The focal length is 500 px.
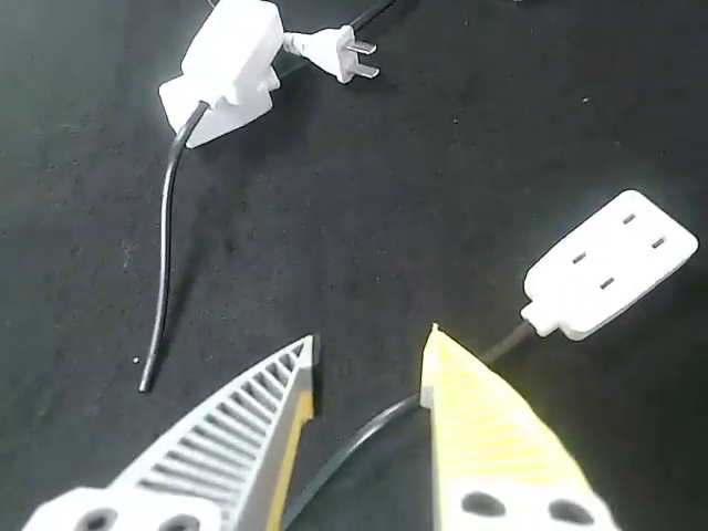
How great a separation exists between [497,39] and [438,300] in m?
0.114

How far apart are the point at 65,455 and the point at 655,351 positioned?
8.38 inches

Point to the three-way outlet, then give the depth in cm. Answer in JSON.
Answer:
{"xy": [612, 264], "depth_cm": 15.2}

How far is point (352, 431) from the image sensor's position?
0.553 feet

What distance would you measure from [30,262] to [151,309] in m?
0.071

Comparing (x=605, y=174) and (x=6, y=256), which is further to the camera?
(x=6, y=256)

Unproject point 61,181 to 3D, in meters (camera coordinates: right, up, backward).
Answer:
(-0.139, 0.040, -0.238)

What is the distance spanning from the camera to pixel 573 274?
155mm

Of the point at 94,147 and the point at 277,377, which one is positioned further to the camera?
the point at 94,147

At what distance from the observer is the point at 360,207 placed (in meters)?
0.195

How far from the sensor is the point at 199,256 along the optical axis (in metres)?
0.206

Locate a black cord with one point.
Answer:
(355, 444)

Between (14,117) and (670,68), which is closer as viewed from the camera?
(670,68)

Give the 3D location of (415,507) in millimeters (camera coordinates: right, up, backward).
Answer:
(19, -75, -157)

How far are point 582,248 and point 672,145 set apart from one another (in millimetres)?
58

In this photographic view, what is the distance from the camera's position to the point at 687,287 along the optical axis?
6.27 inches

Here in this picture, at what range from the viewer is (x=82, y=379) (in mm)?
201

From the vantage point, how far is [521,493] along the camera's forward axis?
0.076m

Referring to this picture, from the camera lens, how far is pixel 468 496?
0.253ft
